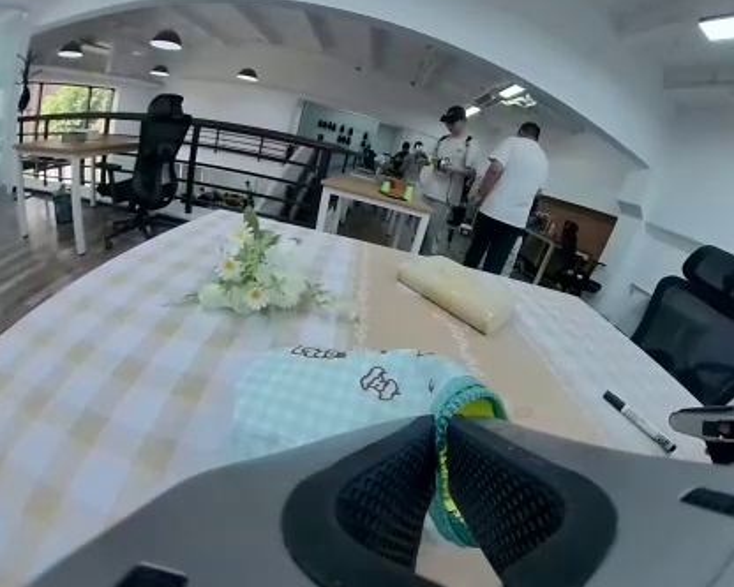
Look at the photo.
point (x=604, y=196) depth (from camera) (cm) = 274
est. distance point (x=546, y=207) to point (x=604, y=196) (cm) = 115
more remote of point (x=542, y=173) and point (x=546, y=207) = point (x=546, y=207)
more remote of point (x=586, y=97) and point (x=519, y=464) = point (x=586, y=97)
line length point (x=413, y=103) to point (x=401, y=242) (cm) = 332
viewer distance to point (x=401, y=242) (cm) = 331
